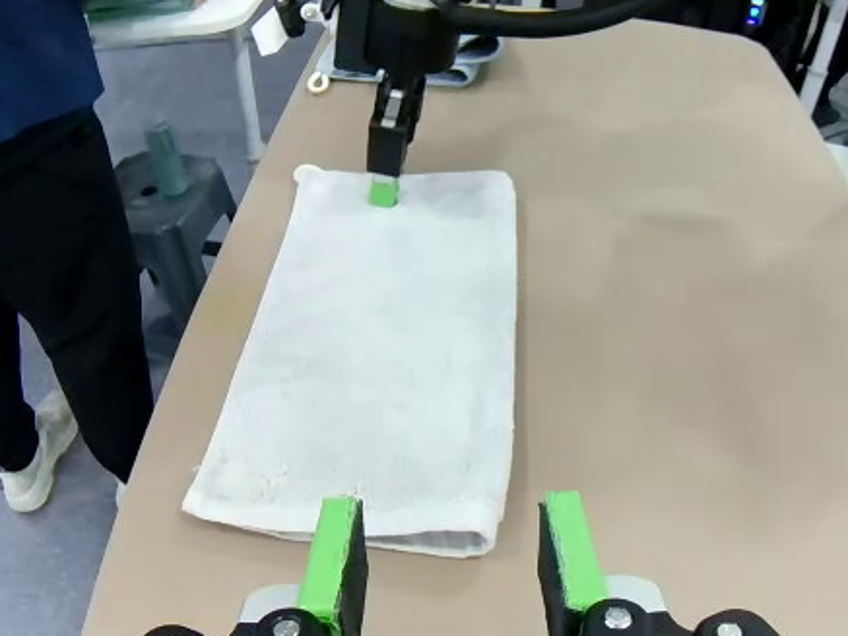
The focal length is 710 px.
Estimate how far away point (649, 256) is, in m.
0.56
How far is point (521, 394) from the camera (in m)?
0.47
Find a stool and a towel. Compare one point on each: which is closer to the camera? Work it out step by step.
Stool: pixel (171, 229), depth ≈ 126.9 cm
Towel: pixel (373, 375), depth ≈ 47.1 cm
Compare the depths: 47.1 < 126.9
Closer: towel
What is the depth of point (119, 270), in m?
0.86
